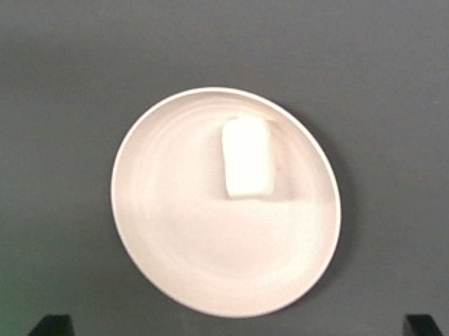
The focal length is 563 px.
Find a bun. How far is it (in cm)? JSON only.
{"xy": [248, 158], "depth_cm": 42.4}
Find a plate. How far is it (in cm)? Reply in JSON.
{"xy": [204, 252], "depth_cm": 49.2}
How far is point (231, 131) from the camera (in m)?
0.428
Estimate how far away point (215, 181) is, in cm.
47.8
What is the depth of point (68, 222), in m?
0.522
